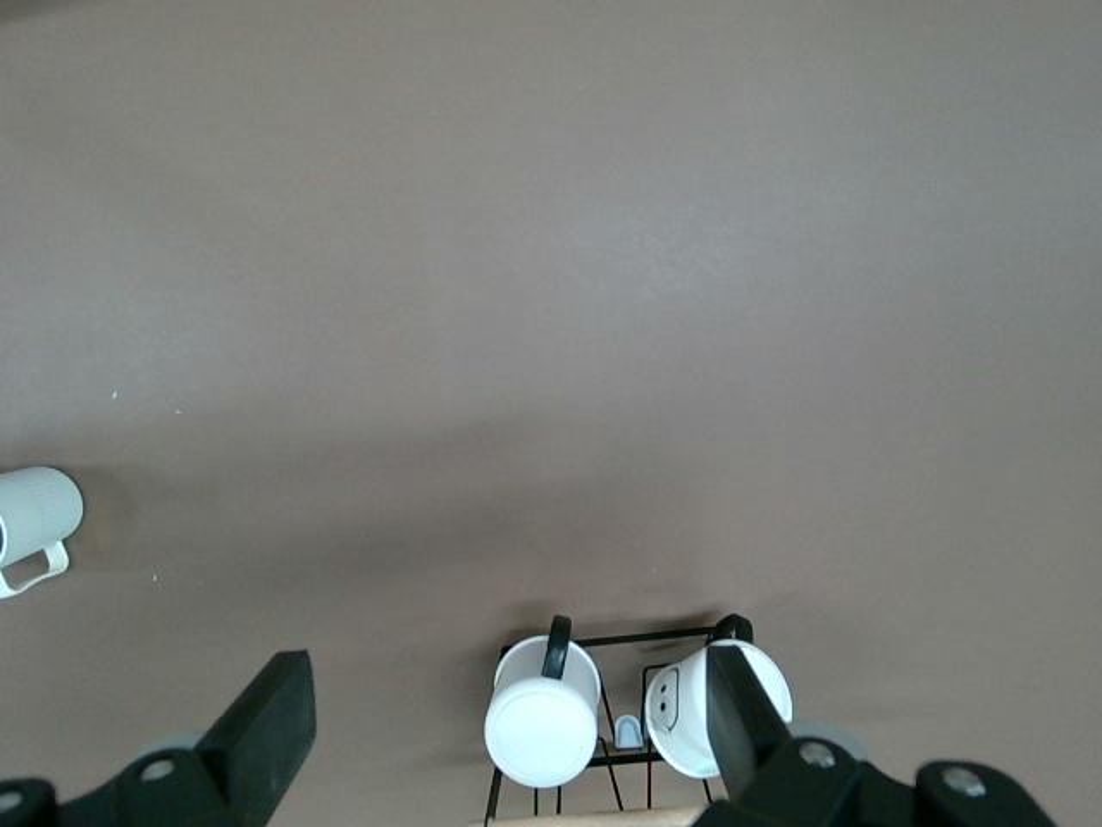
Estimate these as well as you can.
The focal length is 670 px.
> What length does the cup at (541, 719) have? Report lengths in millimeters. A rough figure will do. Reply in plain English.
The overall length of the cup at (541, 719) works out to 130 mm.
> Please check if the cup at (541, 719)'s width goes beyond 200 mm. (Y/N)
N
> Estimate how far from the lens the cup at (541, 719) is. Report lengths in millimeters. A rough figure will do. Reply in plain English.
The cup at (541, 719) sits 516 mm from the camera.
